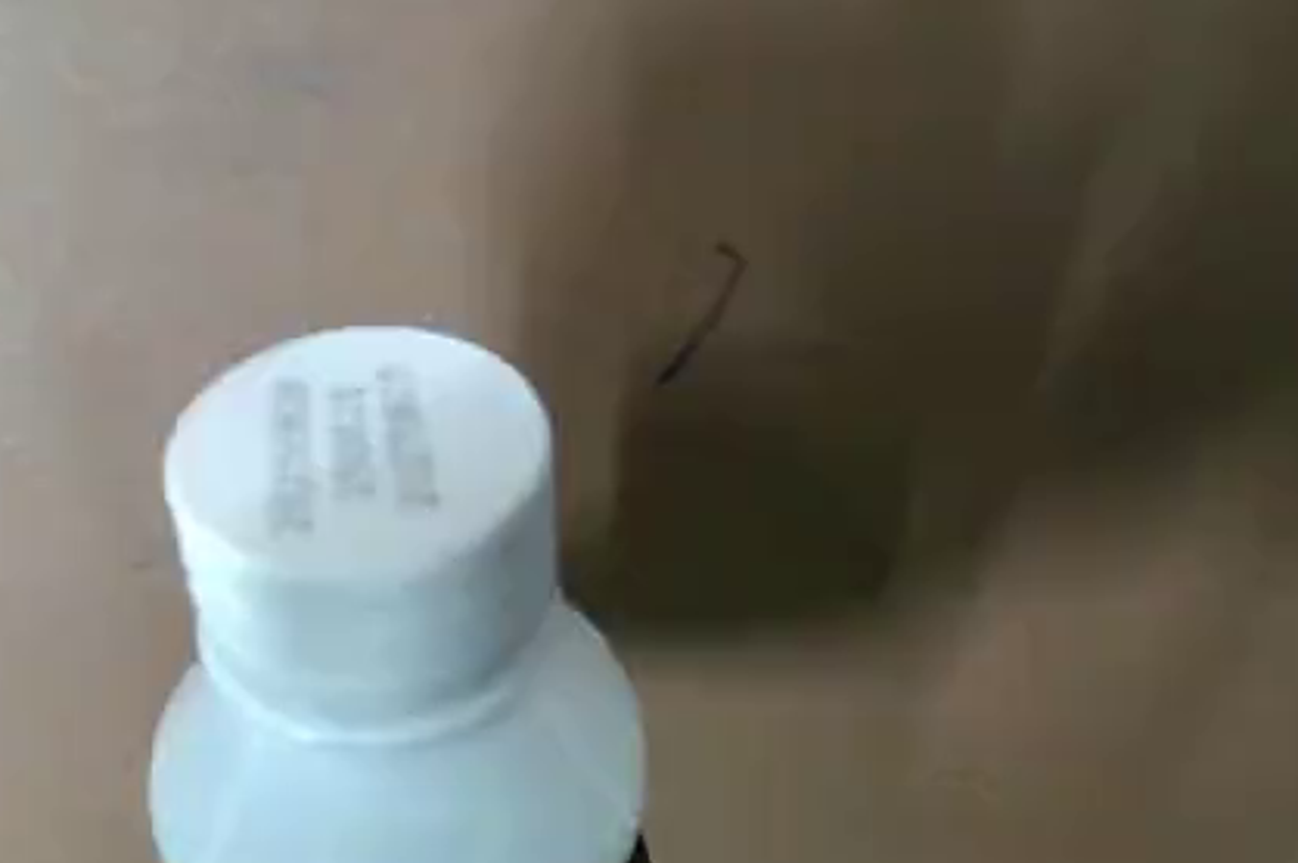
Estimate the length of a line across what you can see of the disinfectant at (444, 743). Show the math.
True size ≈ 4.3 cm
Endpoints: (156, 743), (641, 743)
Size in pixels = 641 - 156 = 485 px
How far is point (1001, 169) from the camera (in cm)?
12.0
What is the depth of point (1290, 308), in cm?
12.8
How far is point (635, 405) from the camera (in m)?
0.145
